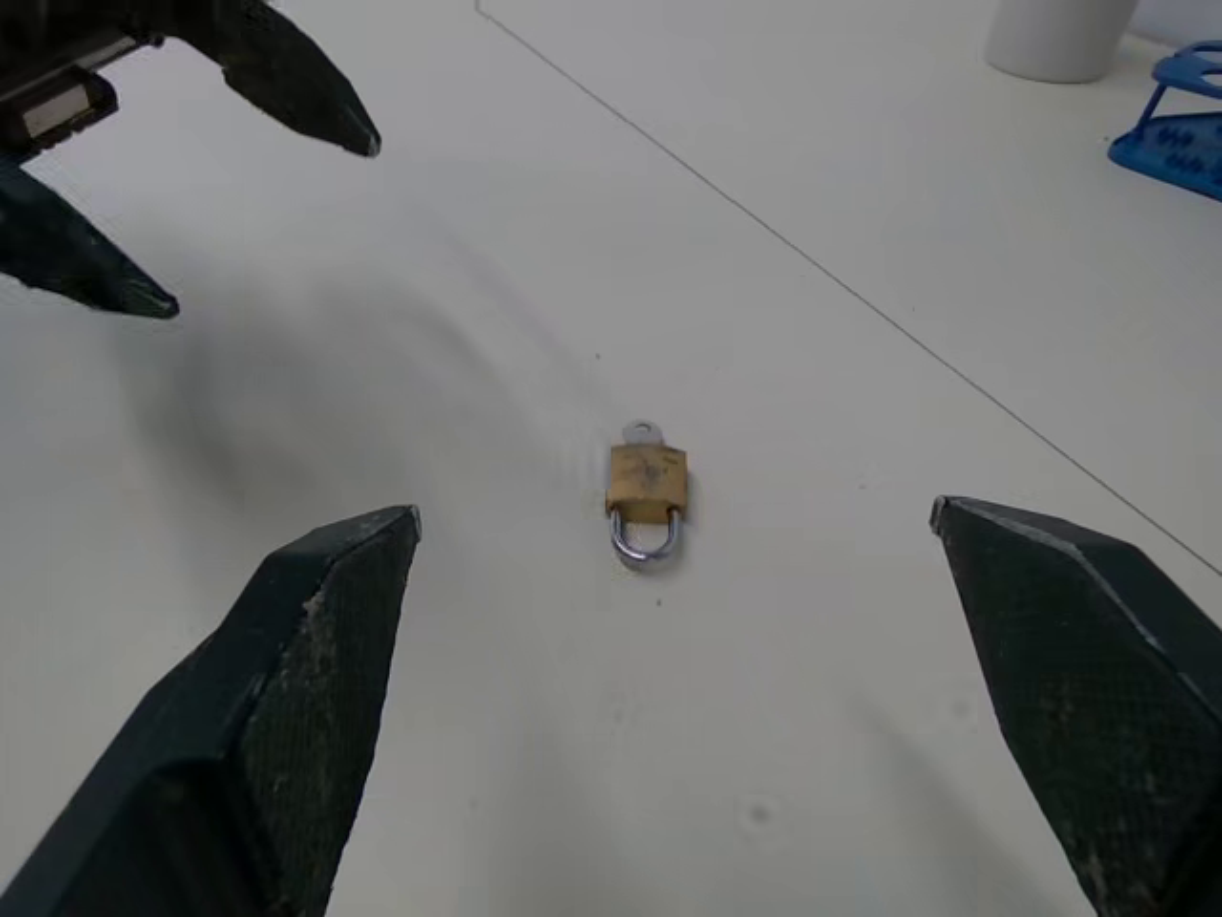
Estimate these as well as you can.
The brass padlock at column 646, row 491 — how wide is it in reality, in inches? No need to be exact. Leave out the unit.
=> 1
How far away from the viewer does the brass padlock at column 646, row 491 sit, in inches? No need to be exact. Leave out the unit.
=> 9
